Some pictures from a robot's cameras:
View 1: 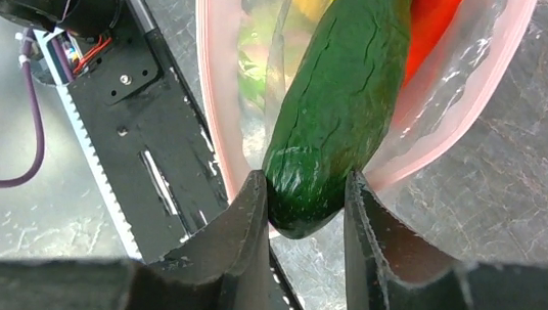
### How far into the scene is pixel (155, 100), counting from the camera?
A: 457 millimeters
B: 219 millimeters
A

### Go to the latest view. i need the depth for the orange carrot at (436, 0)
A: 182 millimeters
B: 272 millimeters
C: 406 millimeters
A

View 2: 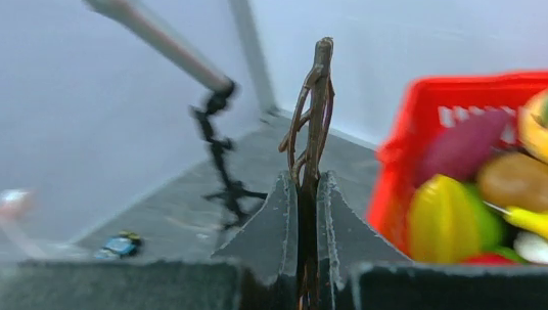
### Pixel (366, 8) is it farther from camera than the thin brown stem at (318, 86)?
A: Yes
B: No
A

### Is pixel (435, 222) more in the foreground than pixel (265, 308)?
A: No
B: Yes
A

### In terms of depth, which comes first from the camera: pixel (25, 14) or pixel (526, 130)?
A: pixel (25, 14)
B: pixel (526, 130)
B

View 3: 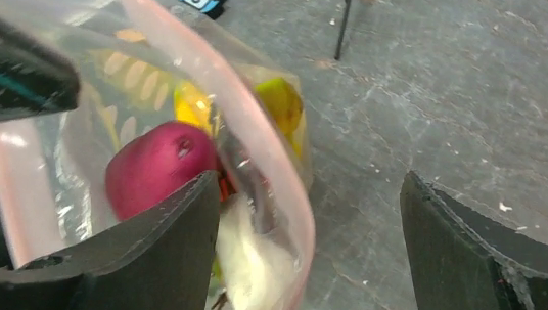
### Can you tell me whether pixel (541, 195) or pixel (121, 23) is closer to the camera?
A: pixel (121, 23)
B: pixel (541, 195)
A

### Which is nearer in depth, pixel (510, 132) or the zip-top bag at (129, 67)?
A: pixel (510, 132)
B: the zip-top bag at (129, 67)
B

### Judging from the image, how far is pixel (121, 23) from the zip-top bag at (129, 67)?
16 millimeters

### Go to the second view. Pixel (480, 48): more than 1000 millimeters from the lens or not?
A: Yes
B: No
B

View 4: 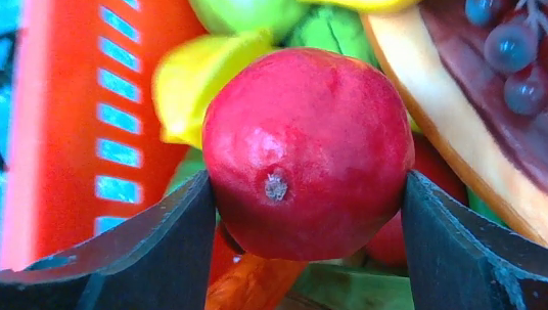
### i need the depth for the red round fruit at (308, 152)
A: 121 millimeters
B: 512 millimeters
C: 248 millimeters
A

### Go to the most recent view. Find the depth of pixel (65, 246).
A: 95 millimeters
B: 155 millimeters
B

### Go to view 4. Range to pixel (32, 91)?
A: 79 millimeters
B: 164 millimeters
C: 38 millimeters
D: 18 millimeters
B

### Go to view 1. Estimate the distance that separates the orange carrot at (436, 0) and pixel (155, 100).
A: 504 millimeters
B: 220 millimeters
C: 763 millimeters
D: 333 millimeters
D

